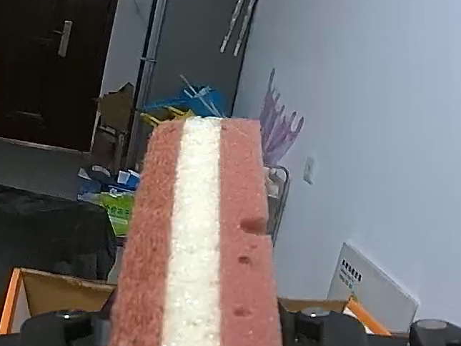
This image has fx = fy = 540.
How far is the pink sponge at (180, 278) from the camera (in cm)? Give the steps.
Real size ≈ 3.0 cm
Endpoints: (119, 280), (274, 275)
Size in pixels = √((274 - 119)² + (280 - 275)²) = 155 px
Depth = focal length · real size / size in pixels = 540 · 3.0 / 155 = 10.5 cm
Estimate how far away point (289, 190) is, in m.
2.072
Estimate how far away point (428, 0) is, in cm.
131.6
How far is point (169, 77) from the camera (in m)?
2.987
